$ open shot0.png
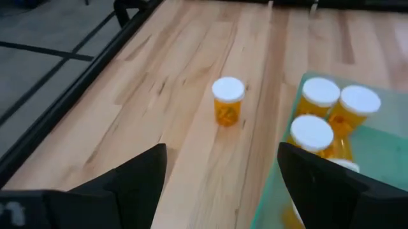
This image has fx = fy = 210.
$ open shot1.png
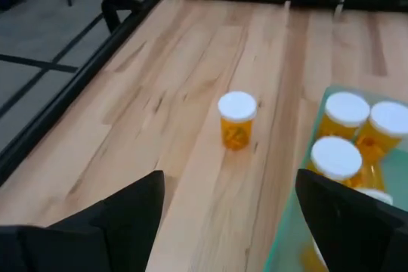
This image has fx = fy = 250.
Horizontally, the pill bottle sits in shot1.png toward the right.
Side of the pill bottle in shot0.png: right.
